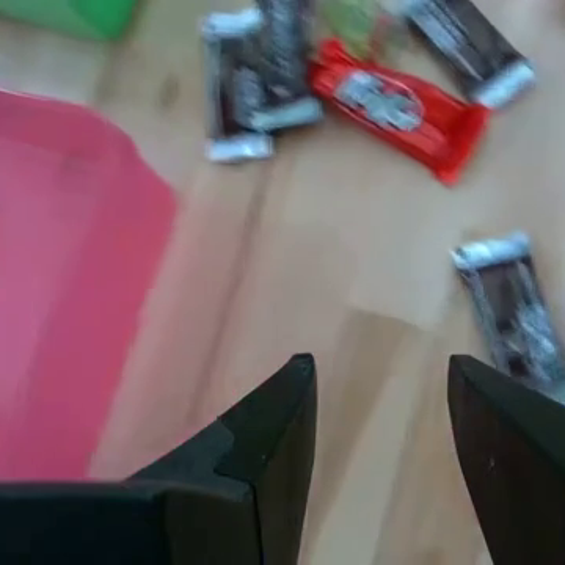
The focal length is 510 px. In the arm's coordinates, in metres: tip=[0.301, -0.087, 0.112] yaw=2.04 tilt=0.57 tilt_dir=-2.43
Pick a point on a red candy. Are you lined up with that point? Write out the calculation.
Red candy: pixel (393, 102)
Spot straight below the gripper: (402, 382)
Error right in the image ~ 0.000 m
Error up in the image ~ 0.126 m
Image right, in the arm's axes = (cos(yaw), sin(yaw)) = (cos(2.04), sin(2.04)) = (-0.452, 0.892)
Image up, in the arm's axes = (-sin(yaw), cos(yaw)) = (-0.892, -0.452)
Move = error right * image right + error up * image up = 0.000 * (-0.452, 0.892) + 0.126 * (-0.892, -0.452) = (-0.112, -0.057) m
New position = tip + move = (0.301, -0.087) + (-0.112, -0.057) = (0.189, -0.144) m
Distance to move = sqrt((-0.112)**2 + (-0.057)**2) = 0.126 m
Lined up (within 0.02 m)? 0.126 >= 0.02, so no
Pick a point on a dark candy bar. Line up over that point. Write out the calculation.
Dark candy bar: pixel (495, 266)
Spot straight below the gripper: (402, 382)
Error right in the image ~ 0.042 m
Error up in the image ~ 0.049 m
Image right, in the arm's axes = (cos(yaw), sin(yaw)) = (cos(2.04), sin(2.04)) = (-0.452, 0.892)
Image up, in the arm's axes = (-sin(yaw), cos(yaw)) = (-0.892, -0.452)
Move = error right * image right + error up * image up = 0.042 * (-0.452, 0.892) + 0.049 * (-0.892, -0.452) = (-0.063, 0.015) m
New position = tip + move = (0.301, -0.087) + (-0.063, 0.015) = (0.238, -0.072) m
Distance to move = sqrt((-0.063)**2 + 0.015**2) = 0.065 m
Lined up already (within 0.02 m)? 0.065 >= 0.02, so no
